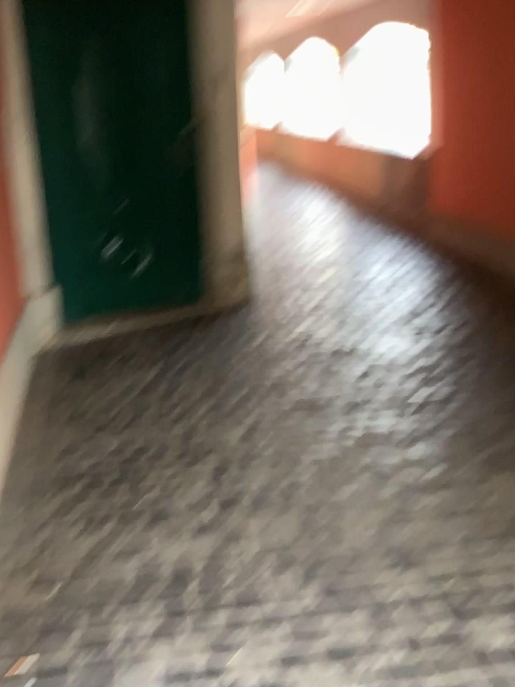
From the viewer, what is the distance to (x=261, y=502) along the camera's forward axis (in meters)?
3.16

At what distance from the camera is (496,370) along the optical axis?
430 centimetres

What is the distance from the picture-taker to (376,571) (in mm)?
2712

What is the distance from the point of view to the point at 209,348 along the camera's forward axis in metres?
4.88

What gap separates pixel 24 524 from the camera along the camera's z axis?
310 cm

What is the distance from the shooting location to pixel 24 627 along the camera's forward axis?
2.52 meters

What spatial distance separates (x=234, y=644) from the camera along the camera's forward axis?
2.40 metres

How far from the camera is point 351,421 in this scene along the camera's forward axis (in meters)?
3.82

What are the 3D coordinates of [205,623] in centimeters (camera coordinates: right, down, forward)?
(-14, 75, 250)

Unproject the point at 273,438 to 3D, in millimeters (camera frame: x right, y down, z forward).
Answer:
(64, 381, 3698)

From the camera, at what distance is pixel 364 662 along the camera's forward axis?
2322mm

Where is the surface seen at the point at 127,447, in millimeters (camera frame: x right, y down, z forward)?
(-520, 416, 3684)
